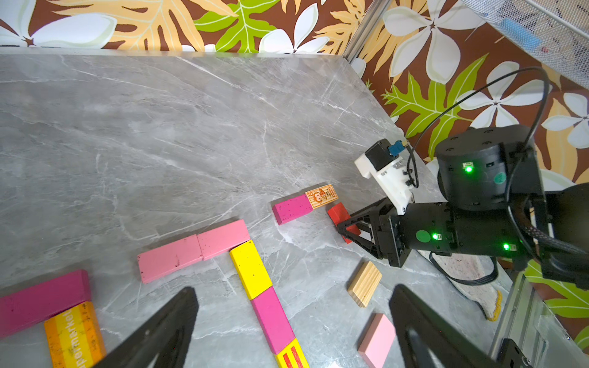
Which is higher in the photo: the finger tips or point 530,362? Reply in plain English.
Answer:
The finger tips are higher in the photo.
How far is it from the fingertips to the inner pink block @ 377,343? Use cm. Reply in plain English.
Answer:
From the fingertips, the distance to the inner pink block @ 377,343 comes to 26.8 centimeters.
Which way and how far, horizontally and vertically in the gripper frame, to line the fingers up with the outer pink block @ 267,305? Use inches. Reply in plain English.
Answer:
The in-plane displacement from the gripper axis to the outer pink block @ 267,305 amounts to 1.2 inches left and 5.8 inches down.
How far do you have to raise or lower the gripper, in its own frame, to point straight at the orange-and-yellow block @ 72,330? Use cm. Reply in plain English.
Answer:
In gripper coordinates, the vertical correction needed to align with the orange-and-yellow block @ 72,330 is 10.2 centimeters down.
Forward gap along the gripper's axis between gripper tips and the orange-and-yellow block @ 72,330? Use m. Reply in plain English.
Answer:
The forward offset of the orange-and-yellow block @ 72,330 from the gripper's fingertips along the gripper's pointing direction is 0.043 meters.
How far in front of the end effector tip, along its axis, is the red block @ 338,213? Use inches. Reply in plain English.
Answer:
The approach depth from the fingertips to the red block @ 338,213 is about 9.0 inches.
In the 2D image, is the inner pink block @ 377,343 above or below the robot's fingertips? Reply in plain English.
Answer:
In the 2D image, the inner pink block @ 377,343 is below the robot's fingertips.
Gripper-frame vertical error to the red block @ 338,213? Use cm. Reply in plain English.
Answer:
The up/down move of the end effector in its own frame that lines it up with the red block @ 338,213 is 11.6 centimeters down.
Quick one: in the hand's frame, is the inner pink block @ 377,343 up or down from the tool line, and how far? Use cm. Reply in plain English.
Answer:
The gripper's vertical error to the inner pink block @ 377,343, expressed in its own frame, is 22.2 centimeters down.
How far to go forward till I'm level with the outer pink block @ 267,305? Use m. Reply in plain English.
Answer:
Only counting the approach direction, the outer pink block @ 267,305 is forward of the fingertip plane by 0.096 meters.
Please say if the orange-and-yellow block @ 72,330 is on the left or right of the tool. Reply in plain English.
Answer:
To grasp the orange-and-yellow block @ 72,330, the jaws have to slide left.
